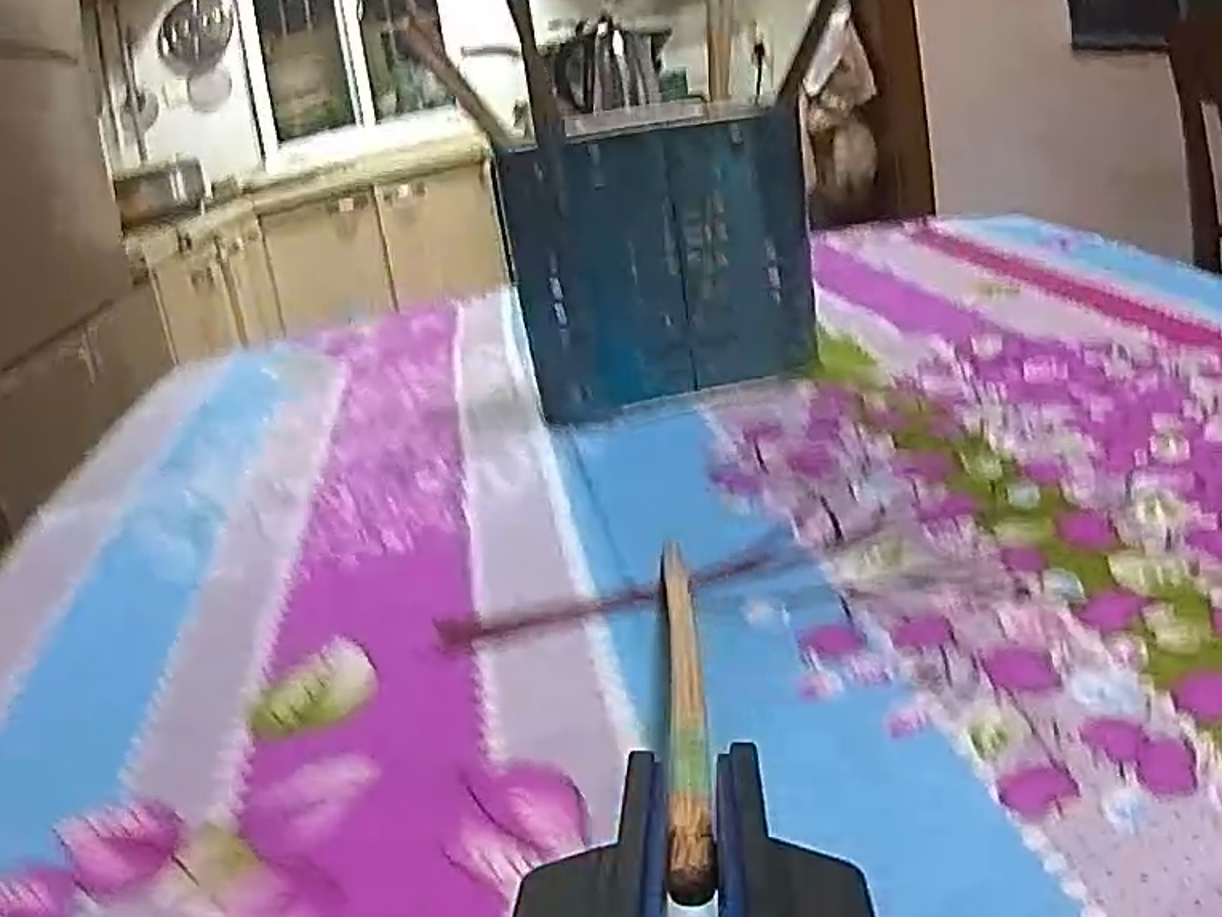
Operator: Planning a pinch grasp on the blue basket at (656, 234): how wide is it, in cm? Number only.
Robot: 14.7
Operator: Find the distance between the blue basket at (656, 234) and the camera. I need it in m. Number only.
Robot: 0.454
